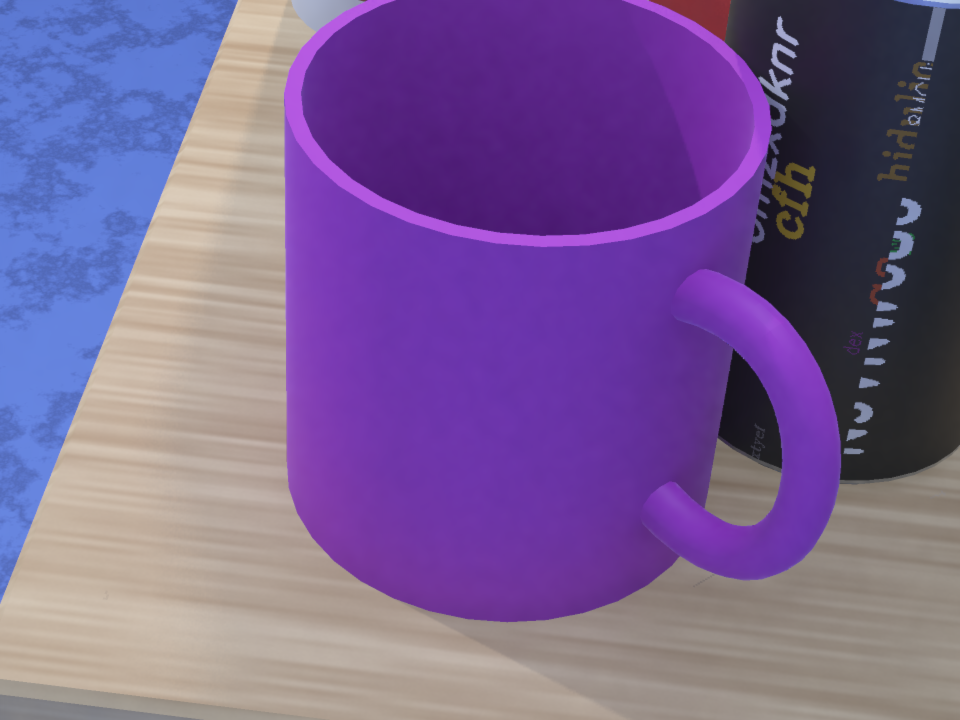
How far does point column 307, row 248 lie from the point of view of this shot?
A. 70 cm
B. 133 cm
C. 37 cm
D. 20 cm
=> C.
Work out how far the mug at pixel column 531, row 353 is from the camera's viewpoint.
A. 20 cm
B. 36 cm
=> B.
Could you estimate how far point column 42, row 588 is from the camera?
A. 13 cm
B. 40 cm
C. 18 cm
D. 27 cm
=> B.
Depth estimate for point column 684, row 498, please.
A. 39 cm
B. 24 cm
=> A.
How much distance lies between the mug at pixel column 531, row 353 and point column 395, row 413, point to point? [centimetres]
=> 3 cm.
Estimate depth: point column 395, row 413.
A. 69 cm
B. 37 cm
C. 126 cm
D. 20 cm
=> B.
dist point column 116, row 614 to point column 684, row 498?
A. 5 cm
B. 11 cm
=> B.
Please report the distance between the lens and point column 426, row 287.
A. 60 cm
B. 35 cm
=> B.
